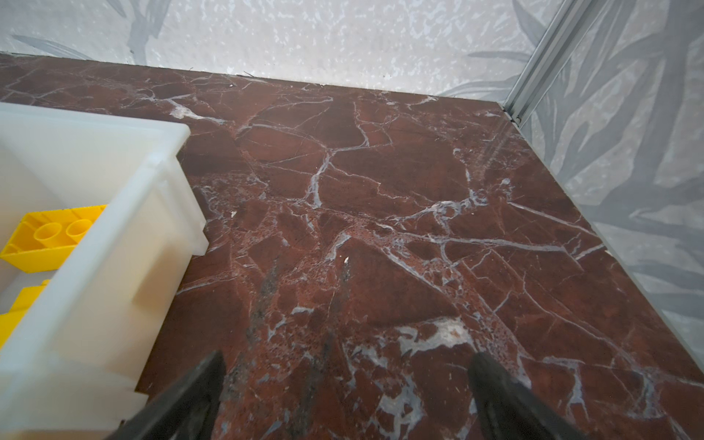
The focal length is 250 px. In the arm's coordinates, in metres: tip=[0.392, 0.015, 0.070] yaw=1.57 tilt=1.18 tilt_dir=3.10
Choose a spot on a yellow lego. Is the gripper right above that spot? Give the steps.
Yellow lego: pixel (50, 235)
Spot straight below the gripper: (330, 392)
Offset right in the picture ≈ -0.179 m
Offset up in the picture ≈ 0.074 m
Picture right, in the arm's axes = (cos(yaw), sin(yaw)) = (cos(1.57), sin(1.57)) = (0.001, 1.000)
Picture up, in the arm's axes = (-sin(yaw), cos(yaw)) = (-1.000, 0.001)
Move = offset right × picture right + offset up × picture up = -0.179 × (0.001, 1.000) + 0.074 × (-1.000, 0.001) = (-0.074, -0.179) m
Target = tip + move = (0.392, 0.015) + (-0.074, -0.179) = (0.318, -0.164) m
Distance to move = √((-0.074)² + (-0.179)²) = 0.194 m
Lined up (within 0.02 m)? 0.194 ≥ 0.02, so no
